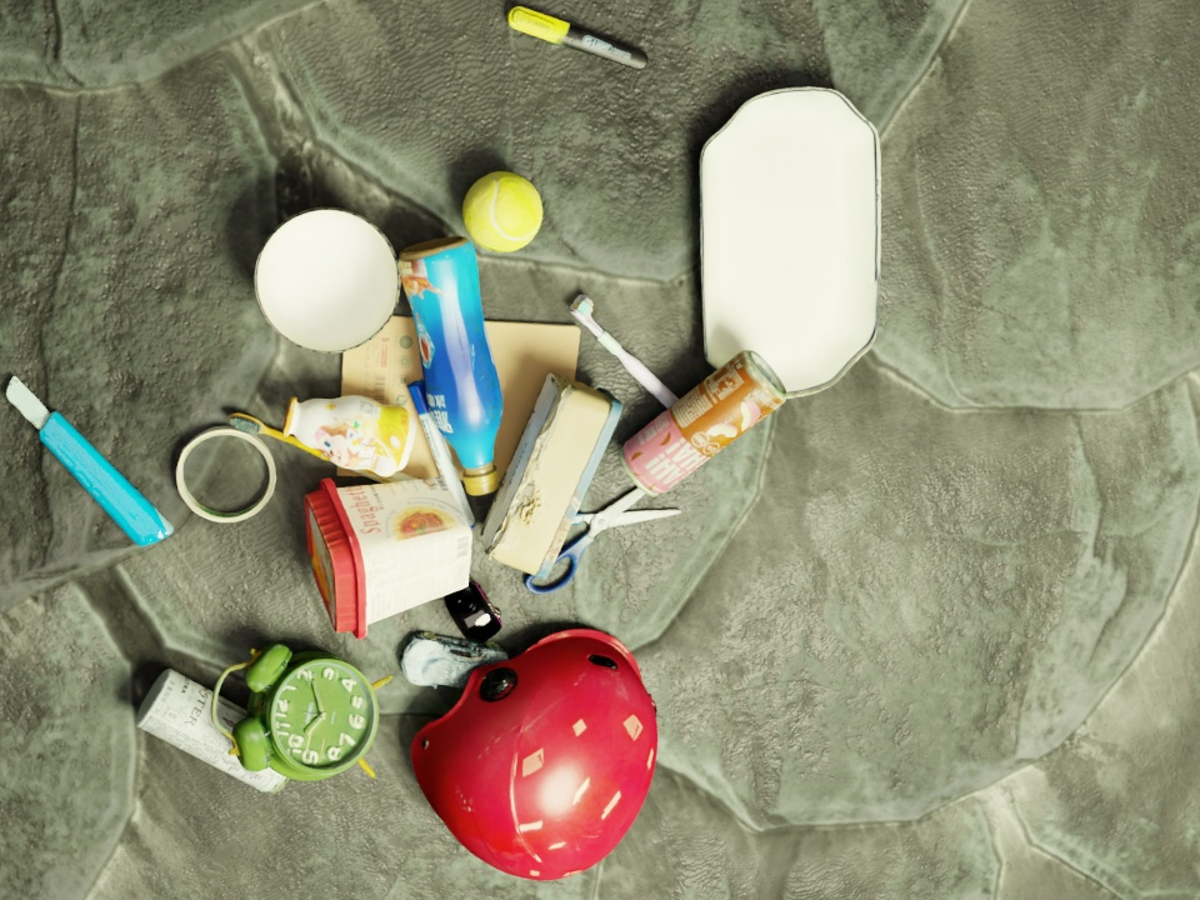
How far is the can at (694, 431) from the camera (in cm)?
100.4
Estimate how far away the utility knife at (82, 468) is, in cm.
98.7
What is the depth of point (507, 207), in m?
0.914
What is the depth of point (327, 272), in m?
0.911
